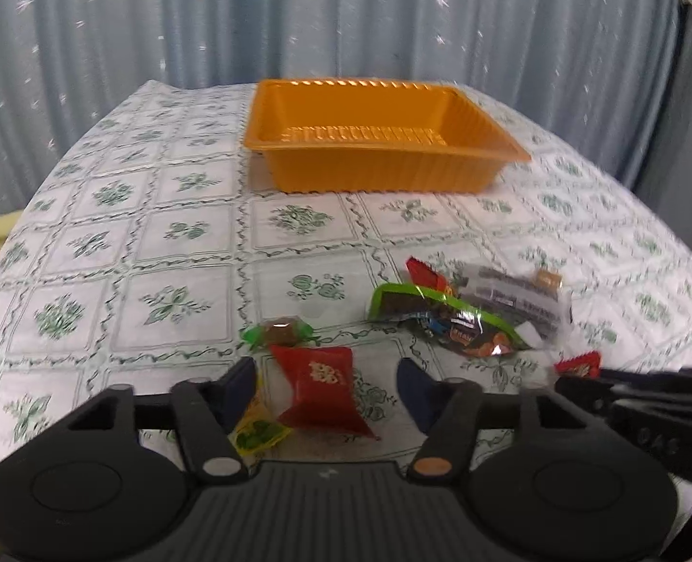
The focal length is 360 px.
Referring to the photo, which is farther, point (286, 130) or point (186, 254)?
point (286, 130)

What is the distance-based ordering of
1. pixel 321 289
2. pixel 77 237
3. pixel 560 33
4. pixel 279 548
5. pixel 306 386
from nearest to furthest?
pixel 279 548 → pixel 306 386 → pixel 321 289 → pixel 77 237 → pixel 560 33

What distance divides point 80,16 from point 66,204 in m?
0.572

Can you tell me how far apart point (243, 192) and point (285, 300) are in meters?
0.150

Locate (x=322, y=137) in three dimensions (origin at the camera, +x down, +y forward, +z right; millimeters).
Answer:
(-182, 432, -28)

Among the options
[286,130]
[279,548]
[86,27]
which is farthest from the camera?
[86,27]

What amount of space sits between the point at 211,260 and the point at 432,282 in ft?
0.534

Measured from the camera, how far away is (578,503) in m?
0.043

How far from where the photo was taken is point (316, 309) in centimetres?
23.5

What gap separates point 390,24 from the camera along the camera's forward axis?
2.287 feet

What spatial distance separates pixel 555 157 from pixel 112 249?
580 millimetres

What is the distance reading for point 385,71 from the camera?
776 mm

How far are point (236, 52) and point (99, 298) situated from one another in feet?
2.313

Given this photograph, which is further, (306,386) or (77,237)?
(77,237)

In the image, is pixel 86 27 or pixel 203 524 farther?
pixel 86 27

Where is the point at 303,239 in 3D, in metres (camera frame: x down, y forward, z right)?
(-0.033, 0.288, -0.034)

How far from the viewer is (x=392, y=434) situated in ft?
0.577

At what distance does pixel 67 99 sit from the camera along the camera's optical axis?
570 millimetres

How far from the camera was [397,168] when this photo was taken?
0.318m

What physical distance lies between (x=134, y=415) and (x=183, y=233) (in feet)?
0.781

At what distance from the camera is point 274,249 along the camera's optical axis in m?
0.277

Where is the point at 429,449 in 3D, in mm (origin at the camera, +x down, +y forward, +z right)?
(35, 67, 17)

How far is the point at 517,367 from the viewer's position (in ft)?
0.685
